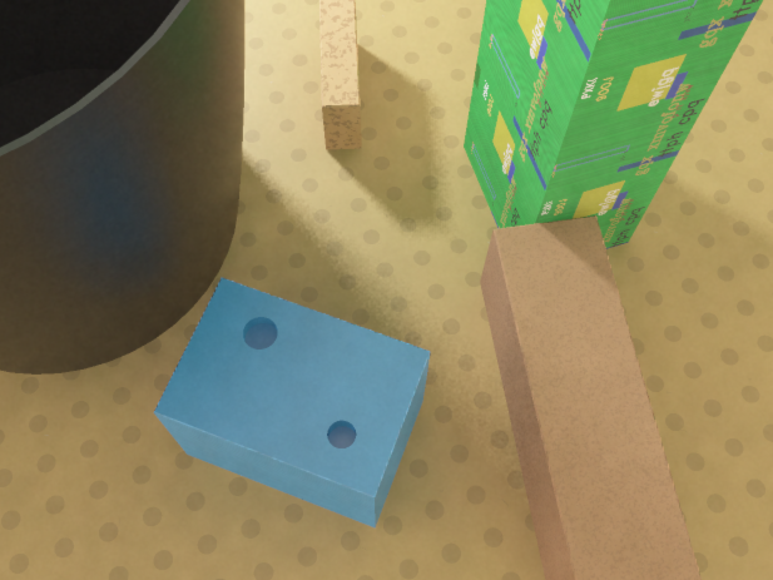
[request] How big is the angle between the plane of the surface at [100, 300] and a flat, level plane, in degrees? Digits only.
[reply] 81
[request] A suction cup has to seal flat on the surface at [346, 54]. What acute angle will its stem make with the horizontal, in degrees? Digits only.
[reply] 90
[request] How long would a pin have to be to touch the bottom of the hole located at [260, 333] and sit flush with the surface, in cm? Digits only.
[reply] 0.7
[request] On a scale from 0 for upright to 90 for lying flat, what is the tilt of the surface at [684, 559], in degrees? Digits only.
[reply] 90
